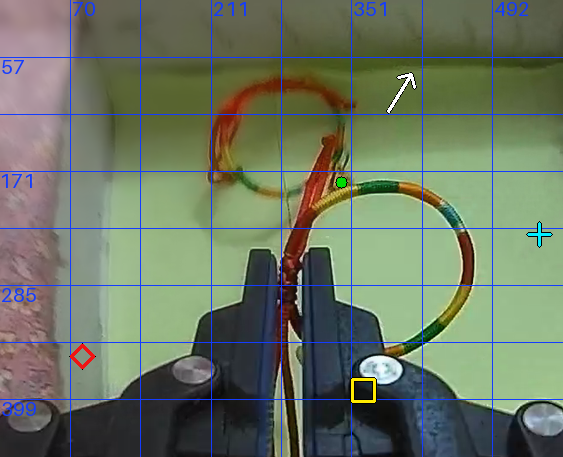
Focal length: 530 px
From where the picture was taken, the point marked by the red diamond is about 142 millimeters away.
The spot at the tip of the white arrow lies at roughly 212 millimeters from the camera.
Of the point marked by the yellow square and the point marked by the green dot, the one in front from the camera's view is the point marked by the yellow square.
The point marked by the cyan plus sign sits 202 millimeters from the camera.
